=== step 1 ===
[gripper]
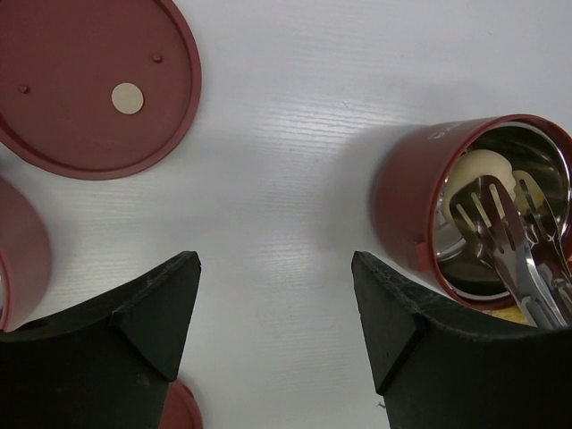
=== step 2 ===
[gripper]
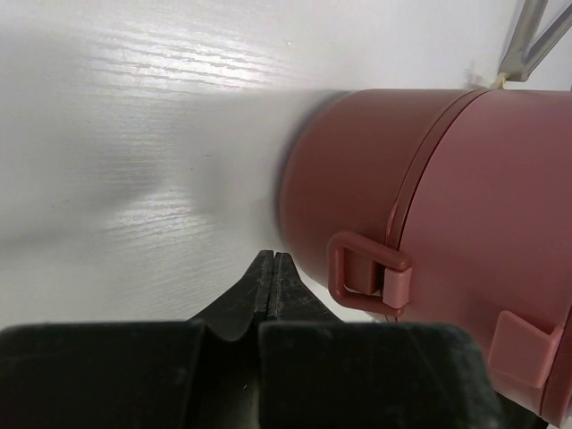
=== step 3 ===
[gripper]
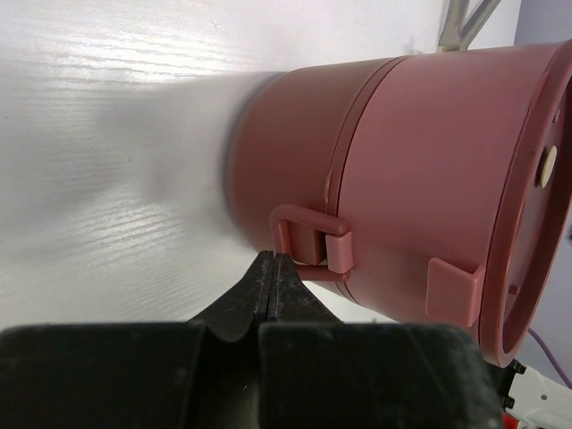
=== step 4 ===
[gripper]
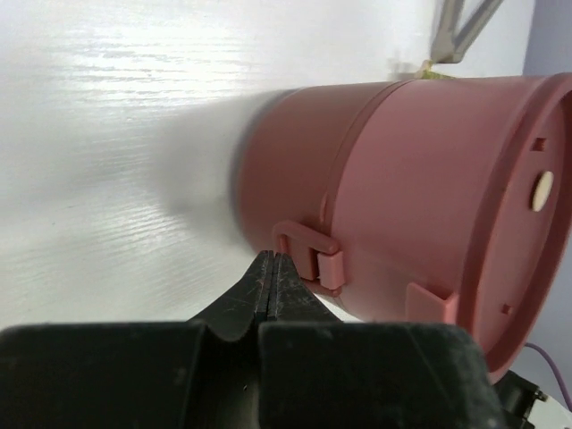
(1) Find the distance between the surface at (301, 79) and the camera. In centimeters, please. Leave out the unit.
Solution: 25.3
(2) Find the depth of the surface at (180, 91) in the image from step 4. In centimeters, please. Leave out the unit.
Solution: 19.7
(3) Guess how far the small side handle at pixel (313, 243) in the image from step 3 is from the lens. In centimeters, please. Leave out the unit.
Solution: 15.6
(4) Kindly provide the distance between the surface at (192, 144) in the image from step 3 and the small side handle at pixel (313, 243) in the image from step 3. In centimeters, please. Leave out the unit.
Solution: 9.7
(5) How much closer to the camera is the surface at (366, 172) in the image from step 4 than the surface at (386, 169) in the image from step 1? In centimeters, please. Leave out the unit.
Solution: 14.7
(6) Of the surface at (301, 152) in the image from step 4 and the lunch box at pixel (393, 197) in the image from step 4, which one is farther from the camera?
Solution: surface at (301, 152) in the image from step 4
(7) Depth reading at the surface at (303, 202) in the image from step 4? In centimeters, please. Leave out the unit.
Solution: 17.8
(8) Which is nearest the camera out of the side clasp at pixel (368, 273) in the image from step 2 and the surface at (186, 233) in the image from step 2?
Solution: side clasp at pixel (368, 273) in the image from step 2
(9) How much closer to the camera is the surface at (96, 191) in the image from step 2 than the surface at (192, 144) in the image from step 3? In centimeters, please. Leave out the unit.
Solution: 4.6
